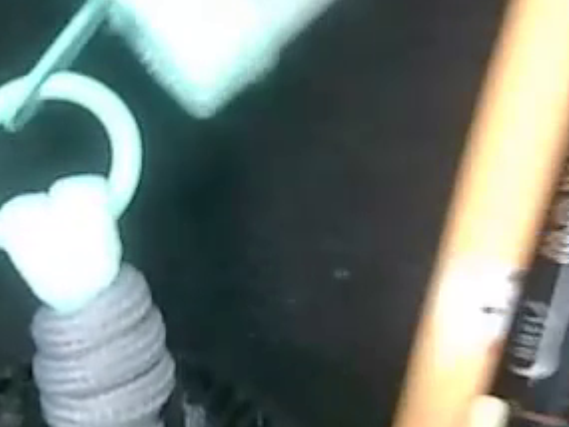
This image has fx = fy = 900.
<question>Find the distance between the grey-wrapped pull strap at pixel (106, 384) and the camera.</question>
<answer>The depth is 11.7cm.</answer>
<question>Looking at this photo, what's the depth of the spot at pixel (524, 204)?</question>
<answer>About 13.2cm from the camera.</answer>
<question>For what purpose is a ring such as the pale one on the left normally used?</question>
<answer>Attaching or hanging something</answer>
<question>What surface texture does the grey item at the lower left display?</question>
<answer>Stacked, rounded ridges</answer>
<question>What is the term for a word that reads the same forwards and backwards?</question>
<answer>A palindrome</answer>
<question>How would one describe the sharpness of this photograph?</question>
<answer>The photograph is noticeably soft and blurred.</answer>
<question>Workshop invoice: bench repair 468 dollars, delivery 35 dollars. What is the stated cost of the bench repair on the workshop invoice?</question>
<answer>The bench repair costs 468 dollars.</answer>
